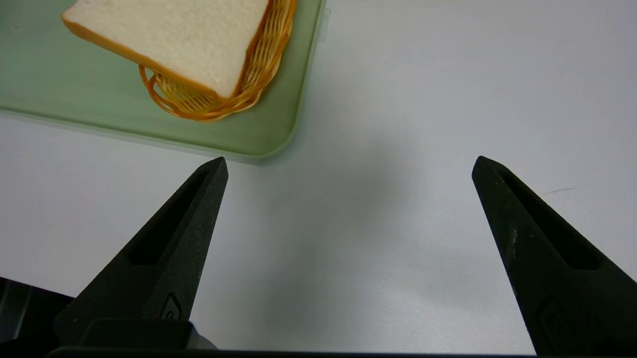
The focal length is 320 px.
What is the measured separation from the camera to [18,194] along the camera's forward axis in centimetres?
28.8

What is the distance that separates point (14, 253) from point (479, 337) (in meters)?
0.386

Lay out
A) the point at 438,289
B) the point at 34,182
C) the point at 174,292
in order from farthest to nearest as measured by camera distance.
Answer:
the point at 34,182
the point at 438,289
the point at 174,292

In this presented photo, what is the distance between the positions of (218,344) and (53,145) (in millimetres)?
231

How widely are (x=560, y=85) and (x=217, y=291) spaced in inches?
11.88

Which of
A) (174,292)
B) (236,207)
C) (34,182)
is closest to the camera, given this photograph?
(174,292)

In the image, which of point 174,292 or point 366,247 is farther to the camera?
point 366,247

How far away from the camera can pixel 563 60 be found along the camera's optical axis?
0.778 feet

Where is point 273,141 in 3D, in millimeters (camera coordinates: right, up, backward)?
(-38, 32, -257)

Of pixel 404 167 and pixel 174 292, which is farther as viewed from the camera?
pixel 404 167

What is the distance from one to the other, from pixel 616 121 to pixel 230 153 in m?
0.284

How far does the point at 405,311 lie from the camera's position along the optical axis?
0.230 metres

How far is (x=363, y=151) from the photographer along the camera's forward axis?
0.249 metres

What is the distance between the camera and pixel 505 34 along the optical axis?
0.245m

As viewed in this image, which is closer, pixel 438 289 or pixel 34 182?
pixel 438 289

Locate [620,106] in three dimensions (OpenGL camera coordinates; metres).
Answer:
(0.213, 0.053, -0.228)

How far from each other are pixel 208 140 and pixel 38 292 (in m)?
0.198

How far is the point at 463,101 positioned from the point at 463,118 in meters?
0.013

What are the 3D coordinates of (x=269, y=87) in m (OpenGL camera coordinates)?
(-0.042, 0.077, -0.263)

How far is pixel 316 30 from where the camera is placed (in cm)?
26.4

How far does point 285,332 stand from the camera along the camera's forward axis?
0.788ft

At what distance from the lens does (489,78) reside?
24.3 cm

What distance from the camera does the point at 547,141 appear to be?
0.760 feet
